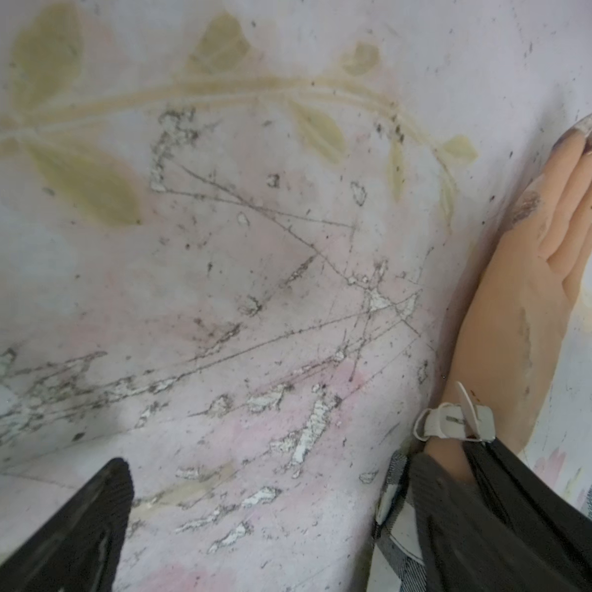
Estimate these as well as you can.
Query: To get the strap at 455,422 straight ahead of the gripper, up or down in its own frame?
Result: down
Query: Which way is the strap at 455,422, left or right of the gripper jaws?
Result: right
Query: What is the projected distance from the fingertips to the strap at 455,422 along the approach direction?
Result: ~0.058 meters
